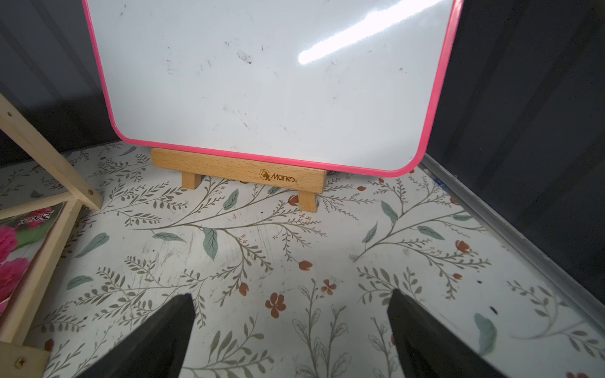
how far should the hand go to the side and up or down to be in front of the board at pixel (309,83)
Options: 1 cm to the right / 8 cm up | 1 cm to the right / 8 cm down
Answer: 1 cm to the right / 8 cm up
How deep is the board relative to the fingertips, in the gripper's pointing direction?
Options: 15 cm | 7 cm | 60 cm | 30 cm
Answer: 15 cm
